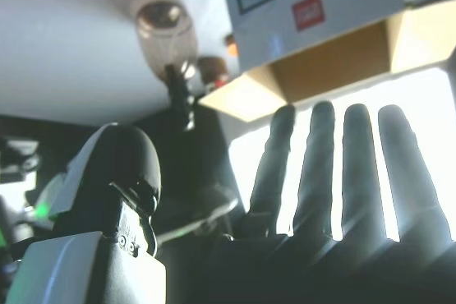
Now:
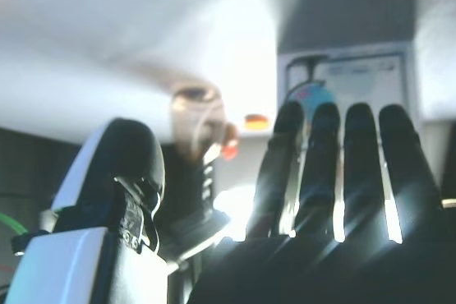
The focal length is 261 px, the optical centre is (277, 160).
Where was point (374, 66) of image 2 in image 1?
out of view
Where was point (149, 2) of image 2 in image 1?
out of view
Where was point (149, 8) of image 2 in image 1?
out of view
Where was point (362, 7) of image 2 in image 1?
out of view
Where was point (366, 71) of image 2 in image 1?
out of view
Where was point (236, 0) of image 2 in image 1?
out of view
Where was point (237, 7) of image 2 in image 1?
out of view
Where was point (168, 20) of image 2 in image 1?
out of view
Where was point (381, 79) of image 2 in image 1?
out of view
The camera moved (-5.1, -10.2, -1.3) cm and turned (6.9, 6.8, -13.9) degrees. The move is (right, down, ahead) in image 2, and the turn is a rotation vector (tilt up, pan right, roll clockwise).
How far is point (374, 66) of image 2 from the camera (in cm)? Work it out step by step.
Same point in image 1: out of view, so can't triangulate
Estimated depth ≈ 26.4 cm
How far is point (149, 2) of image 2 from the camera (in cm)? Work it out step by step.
Same point in image 1: out of view, so can't triangulate
Estimated depth ≈ 20.8 cm
